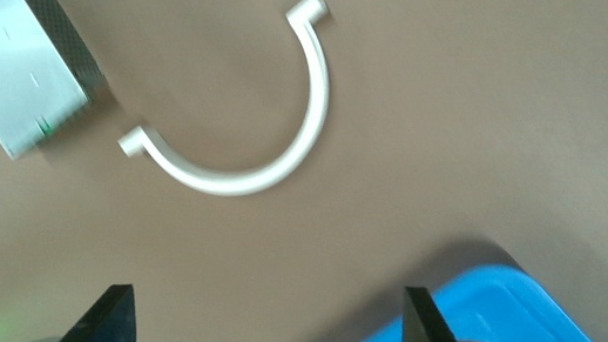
Prompt: Describe the move, relative to the hand, that would put the fingertips at the grey metal box seen at [2, 31].
[1] right 225 mm / down 130 mm / forward 207 mm [2] right 225 mm / up 130 mm / forward 207 mm [3] left 225 mm / up 130 mm / forward 207 mm [4] left 225 mm / down 130 mm / forward 207 mm
Response: 3

Prompt: Tell me the sideways offset of the white bracket seen at [143, 139] relative to the end effector.
[1] right 113 mm [2] left 113 mm
Response: 2

Prompt: How far must you still advance to be level with the white bracket seen at [143, 139]?
[1] 204 mm [2] 375 mm
Response: 1

